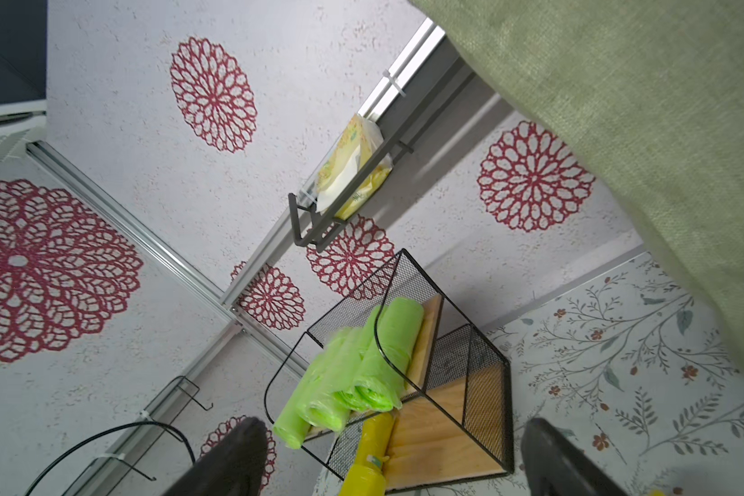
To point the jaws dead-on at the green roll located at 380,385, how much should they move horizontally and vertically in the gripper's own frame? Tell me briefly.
It's 1.6cm to the left and 17.2cm down.
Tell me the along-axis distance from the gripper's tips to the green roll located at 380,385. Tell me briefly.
Still 18.0cm.
